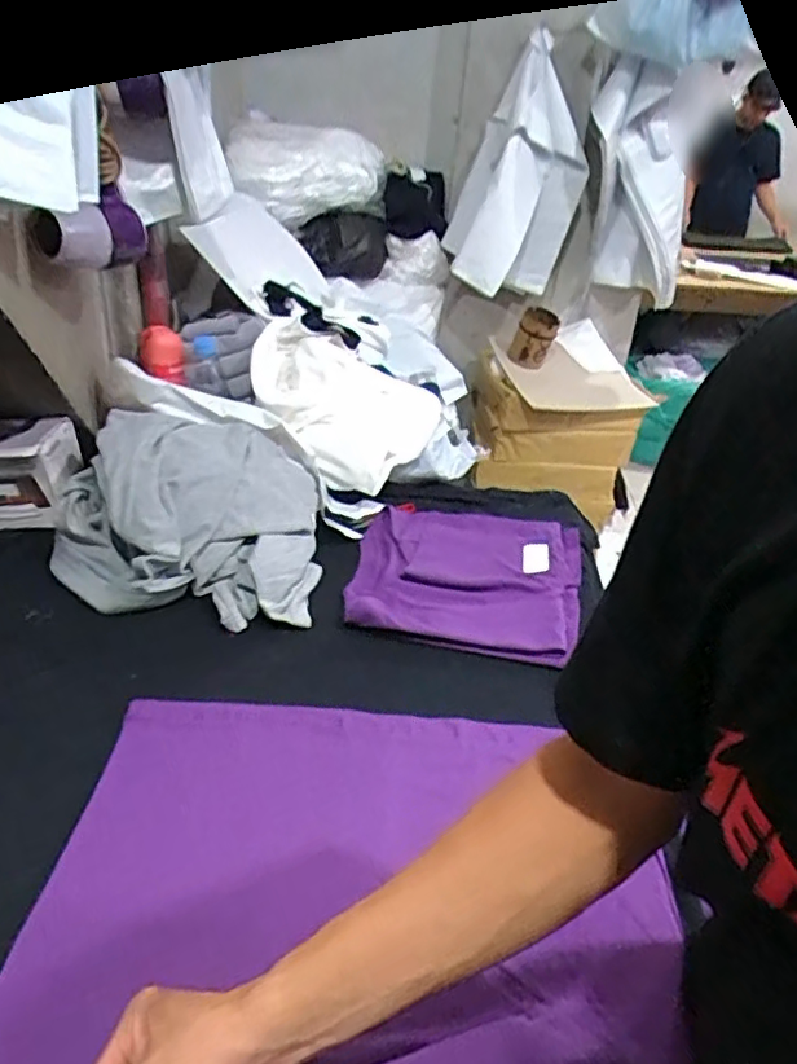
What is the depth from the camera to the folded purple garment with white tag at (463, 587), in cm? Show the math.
Edges: (344, 590), (579, 632)
True size across the view ≈ 31.3 cm
Size in the image = √((579 − 344)² + (632 − 590)²) = 239 px
Focal length ≈ 740 px
Distance = focal length × true size ÷ size in the image = 740 × 31.3 ÷ 239 = 96.9 cm
